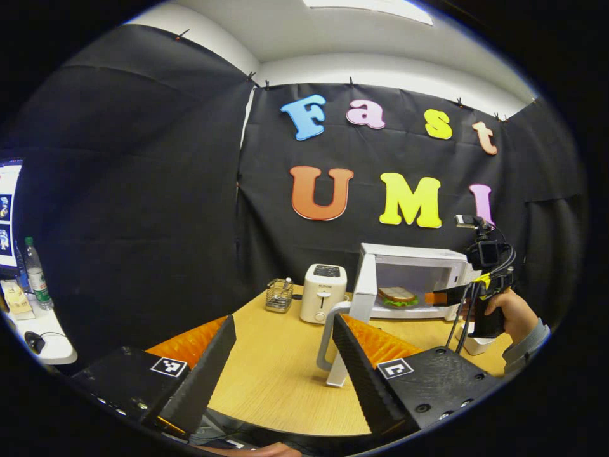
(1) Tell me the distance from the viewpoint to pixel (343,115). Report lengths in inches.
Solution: Approx. 37.5 in.
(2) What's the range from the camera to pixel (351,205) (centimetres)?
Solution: Approx. 94.6 cm.
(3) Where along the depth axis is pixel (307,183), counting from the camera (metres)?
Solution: Approx. 0.968 m.
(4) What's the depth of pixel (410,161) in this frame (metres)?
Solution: Approx. 0.899 m.
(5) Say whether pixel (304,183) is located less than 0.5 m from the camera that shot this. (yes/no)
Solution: No.
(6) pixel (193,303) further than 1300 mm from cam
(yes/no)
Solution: No.
